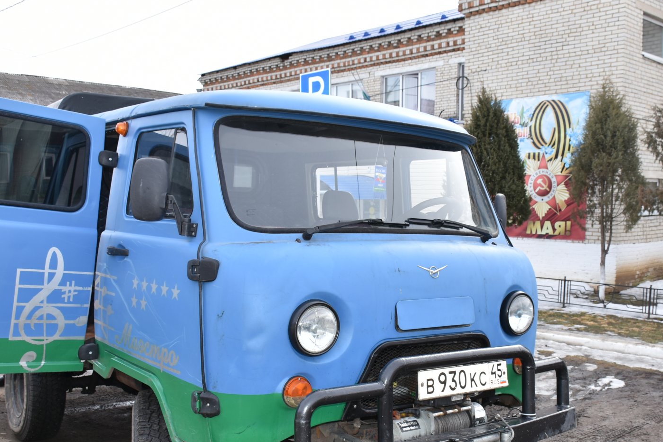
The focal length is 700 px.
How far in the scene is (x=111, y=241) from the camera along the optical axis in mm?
4037

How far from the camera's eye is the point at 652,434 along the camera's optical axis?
17.4 feet

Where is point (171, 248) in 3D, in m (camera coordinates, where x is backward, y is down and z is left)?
(-3.36, 0.13, 0.76)

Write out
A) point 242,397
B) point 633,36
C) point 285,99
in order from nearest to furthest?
point 242,397, point 285,99, point 633,36

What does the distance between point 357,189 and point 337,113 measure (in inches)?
16.1

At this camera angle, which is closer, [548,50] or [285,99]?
[285,99]

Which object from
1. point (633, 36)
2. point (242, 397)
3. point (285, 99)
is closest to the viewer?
point (242, 397)

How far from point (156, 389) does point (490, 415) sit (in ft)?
6.92

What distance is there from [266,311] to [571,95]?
12692mm

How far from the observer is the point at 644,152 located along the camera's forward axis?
44.8ft

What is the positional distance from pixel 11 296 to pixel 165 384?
1308 millimetres

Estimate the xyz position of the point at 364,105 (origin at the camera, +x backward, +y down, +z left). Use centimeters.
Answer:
(-376, -62, -18)

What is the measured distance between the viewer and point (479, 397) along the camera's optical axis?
353cm

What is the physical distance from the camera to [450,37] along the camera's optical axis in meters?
17.1

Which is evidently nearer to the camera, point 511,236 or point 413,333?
point 413,333

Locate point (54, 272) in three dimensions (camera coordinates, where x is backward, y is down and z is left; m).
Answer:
(-4.12, 0.30, 1.60)

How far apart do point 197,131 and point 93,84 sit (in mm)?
35311

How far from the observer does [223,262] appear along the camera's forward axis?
2.97 meters

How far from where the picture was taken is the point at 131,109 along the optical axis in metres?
4.04

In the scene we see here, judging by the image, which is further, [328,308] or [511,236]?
[511,236]

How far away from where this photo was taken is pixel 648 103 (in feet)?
46.0

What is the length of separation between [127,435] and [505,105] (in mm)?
11952

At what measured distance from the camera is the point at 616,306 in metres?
12.0
